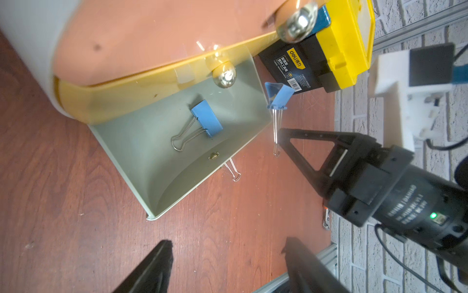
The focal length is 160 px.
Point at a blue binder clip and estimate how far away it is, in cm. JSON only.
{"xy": [202, 111], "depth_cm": 25.6}
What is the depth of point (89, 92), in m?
0.069
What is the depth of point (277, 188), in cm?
43.3
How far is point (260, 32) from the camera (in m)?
0.121
